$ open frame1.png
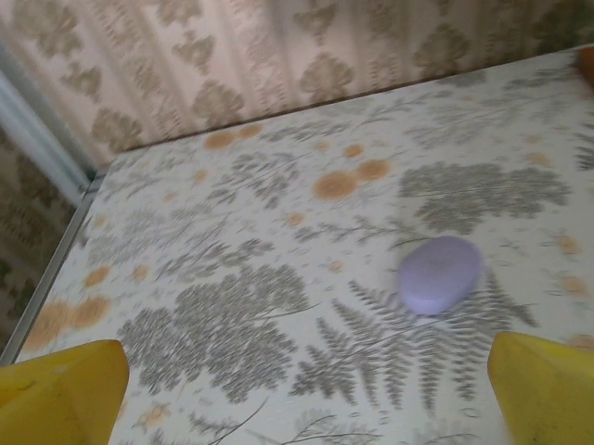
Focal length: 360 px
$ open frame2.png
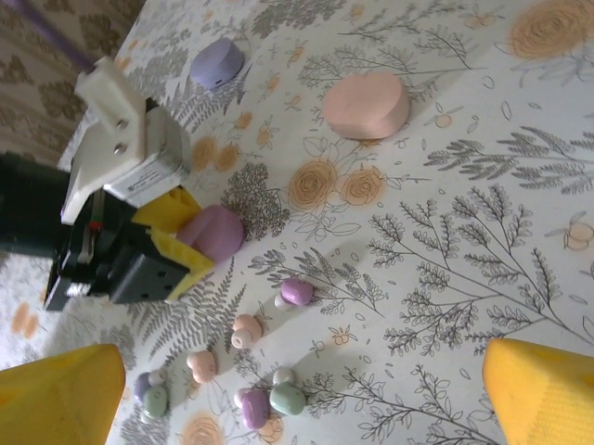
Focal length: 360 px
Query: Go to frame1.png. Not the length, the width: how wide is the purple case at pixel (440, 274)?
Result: 4 cm.
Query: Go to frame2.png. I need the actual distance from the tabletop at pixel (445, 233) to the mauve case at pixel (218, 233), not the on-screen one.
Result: 16 cm.
